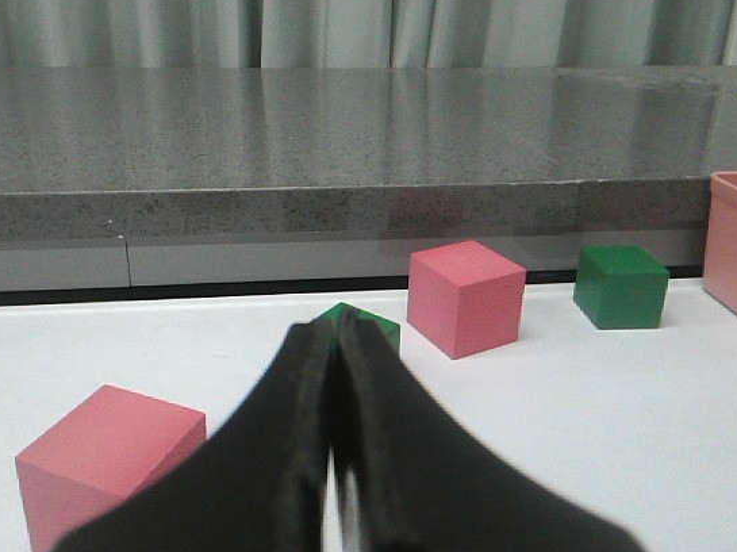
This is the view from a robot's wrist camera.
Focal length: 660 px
Prompt: right or left: where does the pink bin near (734, 234) have to go to get to the green cube near (621, 284)?
Response: left

Prompt: Is the green cube near (621, 284) small enough across to fit between gripper fingers set to 100 mm?
Response: yes

